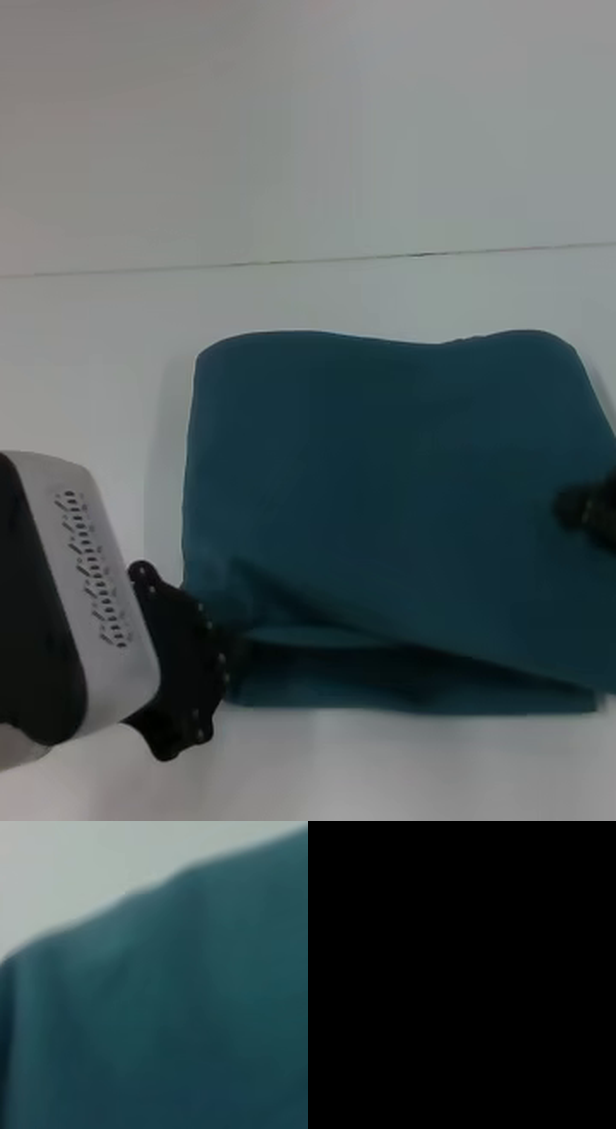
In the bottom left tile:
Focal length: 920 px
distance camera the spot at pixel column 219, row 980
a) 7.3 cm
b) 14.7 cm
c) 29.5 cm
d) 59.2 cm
c) 29.5 cm
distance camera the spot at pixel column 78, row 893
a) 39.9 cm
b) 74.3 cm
a) 39.9 cm
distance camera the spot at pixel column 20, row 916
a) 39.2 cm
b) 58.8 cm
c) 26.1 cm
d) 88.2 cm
a) 39.2 cm
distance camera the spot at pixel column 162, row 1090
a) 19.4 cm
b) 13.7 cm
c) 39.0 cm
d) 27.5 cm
d) 27.5 cm
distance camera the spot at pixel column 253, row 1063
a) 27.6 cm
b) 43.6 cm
a) 27.6 cm
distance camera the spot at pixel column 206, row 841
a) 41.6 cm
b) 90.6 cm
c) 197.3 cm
a) 41.6 cm
